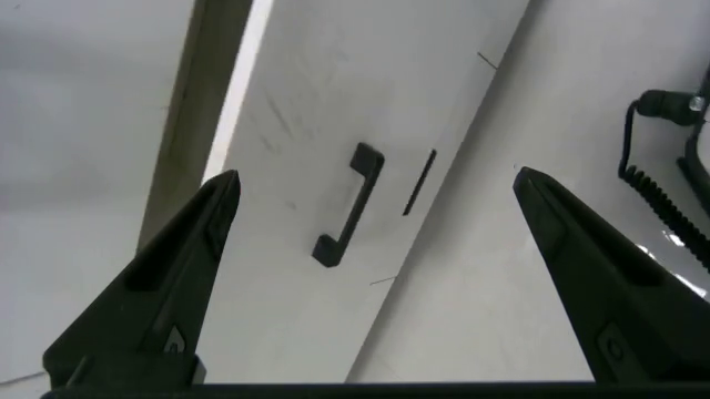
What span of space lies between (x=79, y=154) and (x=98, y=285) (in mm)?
107

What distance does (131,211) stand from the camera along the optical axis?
26.7cm

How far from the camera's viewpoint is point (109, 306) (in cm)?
7.3

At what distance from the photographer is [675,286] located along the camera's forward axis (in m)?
0.079

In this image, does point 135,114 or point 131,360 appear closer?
point 131,360

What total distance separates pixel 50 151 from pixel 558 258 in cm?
27.4

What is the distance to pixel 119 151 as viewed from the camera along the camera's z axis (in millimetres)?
244

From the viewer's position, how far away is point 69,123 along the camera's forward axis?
0.220 m

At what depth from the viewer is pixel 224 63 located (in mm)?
258

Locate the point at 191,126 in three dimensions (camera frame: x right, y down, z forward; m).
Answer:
(-0.119, -0.058, 0.266)

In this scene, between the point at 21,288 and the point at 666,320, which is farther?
the point at 21,288

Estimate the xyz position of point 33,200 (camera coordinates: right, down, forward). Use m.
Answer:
(-0.201, -0.004, 0.227)

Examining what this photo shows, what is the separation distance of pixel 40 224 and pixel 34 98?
83mm

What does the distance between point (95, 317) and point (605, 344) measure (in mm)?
110

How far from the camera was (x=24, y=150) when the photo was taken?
21.3 centimetres

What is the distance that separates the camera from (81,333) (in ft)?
0.220

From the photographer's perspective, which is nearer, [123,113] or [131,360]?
[131,360]

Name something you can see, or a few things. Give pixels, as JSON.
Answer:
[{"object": "handle", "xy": [361, 208]}]
